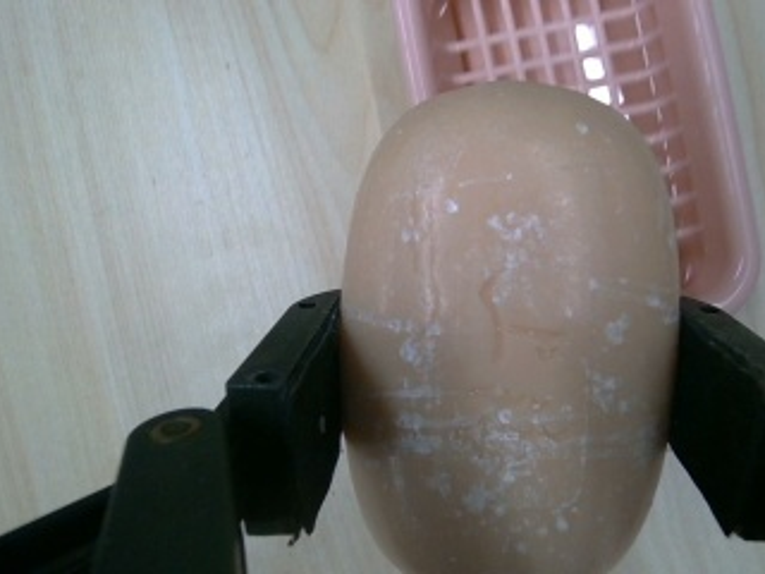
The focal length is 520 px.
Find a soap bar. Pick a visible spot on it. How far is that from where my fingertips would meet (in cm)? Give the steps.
Where the fingertips would meet: pixel (489, 316), depth ≈ 11.2 cm
Soap bar: pixel (510, 295), depth ≈ 7.0 cm
Forward = object depth - fingertip depth = 7.0 - 11.2 = -4.2 cm
Right of the fingertips ≈ 0.0 cm
Down from the fingertips ≈ -0.5 cm
Straight-line distance = √(forward² + right² + down²) = √((-4.2)² + 0.0² + (-0.5)²) = 4.2 cm
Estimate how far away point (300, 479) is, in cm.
7.0
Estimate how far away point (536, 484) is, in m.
0.072
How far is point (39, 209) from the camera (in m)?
0.173
